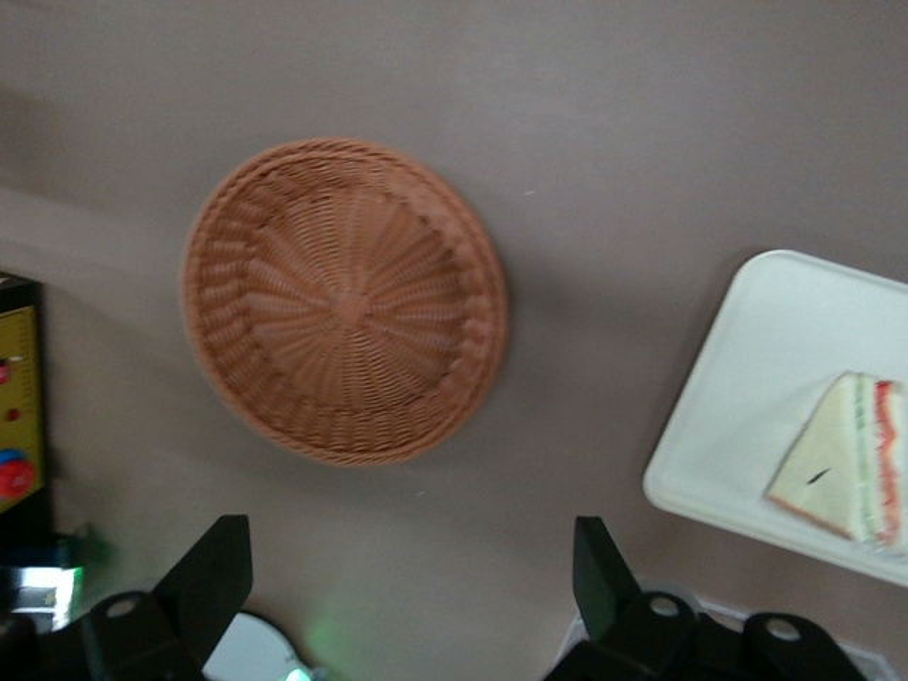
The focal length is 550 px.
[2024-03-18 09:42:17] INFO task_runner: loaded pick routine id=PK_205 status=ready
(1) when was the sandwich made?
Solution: can't tell from the photo
(2) Determine the axial distance between the fingertips and the tray at pixel x=766, y=382. (in cm) Leave out the unit.
Solution: 32.8
(3) How far to the left or right of where the gripper is pointing is the tray at pixel x=766, y=382 in cm?
Solution: right by 29.3
(4) How does the arm need to move the fingertips, in the gripper frame, to reach the basket at pixel x=349, y=298 in cm?
Solution: left by 8.8, up by 3.9, forward by 36.8
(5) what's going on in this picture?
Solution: a gripper's black fingers are over a greyish surface with an empty round wicker basket, a white tray holding a wedge-shaped sandwich, and part of a yellow and black panel at the left edge.
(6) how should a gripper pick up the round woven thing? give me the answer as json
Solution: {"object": "round woven basket", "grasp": "pinch the raised rim from one side", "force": "gentle, so the weave isn't crushed", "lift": "slowly, keeping it level"}
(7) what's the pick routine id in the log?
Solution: PK_205
